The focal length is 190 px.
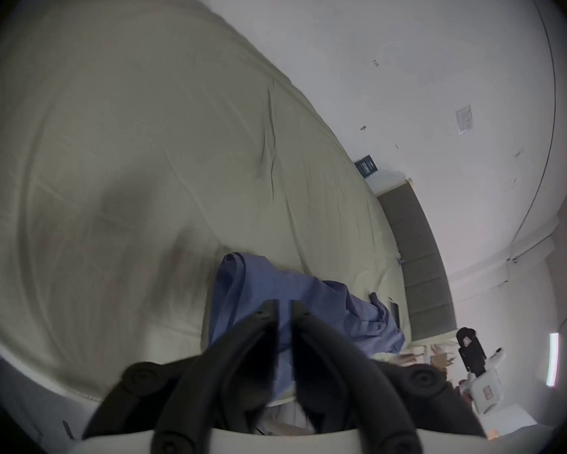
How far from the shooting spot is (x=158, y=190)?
14.3 cm

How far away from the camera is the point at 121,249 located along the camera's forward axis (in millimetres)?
104

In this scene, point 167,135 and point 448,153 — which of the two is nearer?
point 167,135

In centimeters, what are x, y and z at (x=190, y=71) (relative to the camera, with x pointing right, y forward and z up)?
(-15.1, 21.2, 24.7)

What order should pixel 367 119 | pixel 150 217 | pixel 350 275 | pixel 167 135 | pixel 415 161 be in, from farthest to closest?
pixel 415 161, pixel 367 119, pixel 350 275, pixel 167 135, pixel 150 217

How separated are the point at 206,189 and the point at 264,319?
152 millimetres

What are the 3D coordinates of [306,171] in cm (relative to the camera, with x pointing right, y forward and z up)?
(5.1, 40.8, 12.2)

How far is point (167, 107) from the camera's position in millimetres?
169

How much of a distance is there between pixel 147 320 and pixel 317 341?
117 millimetres

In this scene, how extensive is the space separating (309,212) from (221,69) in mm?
345

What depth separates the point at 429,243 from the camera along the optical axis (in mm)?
977

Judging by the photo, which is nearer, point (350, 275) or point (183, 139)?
point (183, 139)

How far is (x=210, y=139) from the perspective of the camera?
0.693ft

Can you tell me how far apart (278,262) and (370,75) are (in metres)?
1.143

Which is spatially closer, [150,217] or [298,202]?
[150,217]

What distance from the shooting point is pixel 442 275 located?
0.837m

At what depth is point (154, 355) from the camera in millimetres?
95

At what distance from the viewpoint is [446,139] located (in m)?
0.983

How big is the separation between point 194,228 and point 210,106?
0.190 meters

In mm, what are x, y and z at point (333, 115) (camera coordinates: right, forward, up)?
(309, 1012, 681)

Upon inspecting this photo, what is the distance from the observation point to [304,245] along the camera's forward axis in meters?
0.301

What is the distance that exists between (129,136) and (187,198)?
0.286ft

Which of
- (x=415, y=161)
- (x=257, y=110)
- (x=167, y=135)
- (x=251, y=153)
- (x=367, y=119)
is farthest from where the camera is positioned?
(x=415, y=161)
